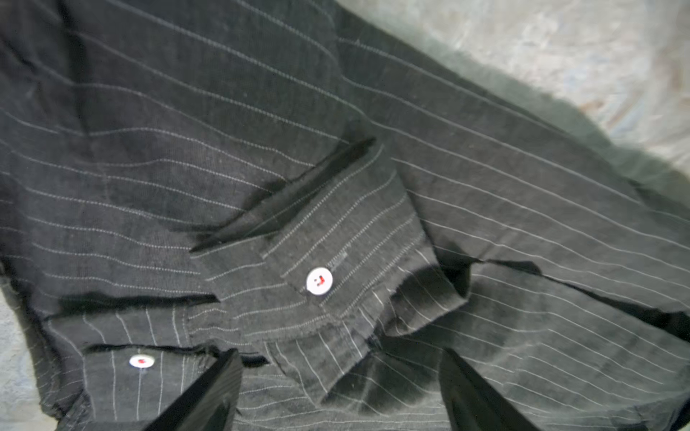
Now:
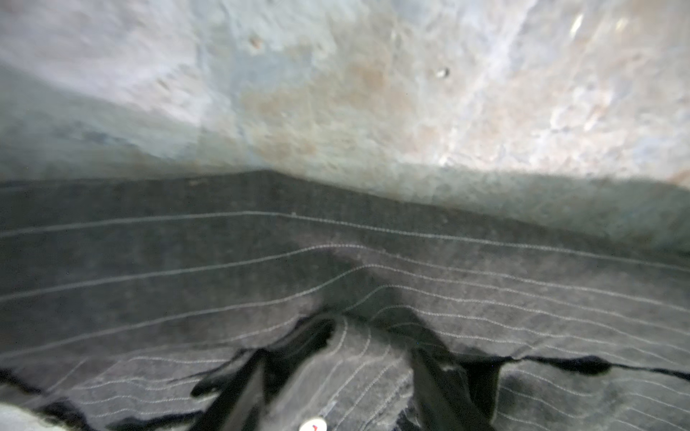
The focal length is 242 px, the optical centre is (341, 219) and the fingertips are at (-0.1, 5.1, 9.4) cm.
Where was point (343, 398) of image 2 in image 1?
[353, 252]
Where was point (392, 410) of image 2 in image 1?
[388, 282]
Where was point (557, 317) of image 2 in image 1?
[516, 205]
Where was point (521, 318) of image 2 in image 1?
[491, 206]
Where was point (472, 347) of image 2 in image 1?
[452, 241]
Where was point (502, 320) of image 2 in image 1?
[477, 209]
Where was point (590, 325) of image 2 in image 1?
[536, 216]
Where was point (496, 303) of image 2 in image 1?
[475, 187]
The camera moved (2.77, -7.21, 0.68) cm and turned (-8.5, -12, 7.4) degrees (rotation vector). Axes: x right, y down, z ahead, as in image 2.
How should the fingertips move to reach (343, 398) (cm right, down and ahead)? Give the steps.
Match in image 1: (353, 252)
Lens distortion: small
Corrected for the turn = (353, 252) rotated by (8.5, 12, -7.4) degrees = (407, 211)
Disparity in y = 211 − 398 = -187 px
Pixels from centre = 211 − 219 = -8 px
Depth = (focal length × move down − pixels from centre × move ahead) / disparity = (242 × (-7.21) − (-8) × 0.68) / (-187) = (-1744.82 − (-5.44)) / (-187) = -1739.38 / (-187) = 9.3 cm
Right of the camera ≈ 0.1 cm
Down from the camera ≈ 6.4 cm
Offset = (right, down, depth) − fingertips = (0.1, 6.4, 9.3) − (-0.1, 5.1, 9.4) = (0.2, 1.3, -0.1) cm
Between the fingers? maybe
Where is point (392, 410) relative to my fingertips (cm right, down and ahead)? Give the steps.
Match in image 1: (388, 282)
Lens distortion: small
Corrected for the turn = (388, 282) rotated by (8.5, 12, -7.4) degrees = (448, 238)
Disparity in y = 238 − 410 = -172 px
Pixels from centre = 238 − 219 = 19 px
Depth = (focal length × move down − pixels from centre × move ahead) / disparity = (242 × (-7.21) − 19 × 0.68) / (-172) = (-1744.82 − 12.92) / (-172) = -1757.74 / (-172) = 10.2 cm
Right of the camera ≈ 2.2 cm
Down from the camera ≈ 7.6 cm
Offset = (right, down, depth) − fingertips = (2.2, 7.6, 10.2) − (-0.1, 5.1, 9.4) = (2.3, 2.5, 0.8) cm
Between the fingers? no
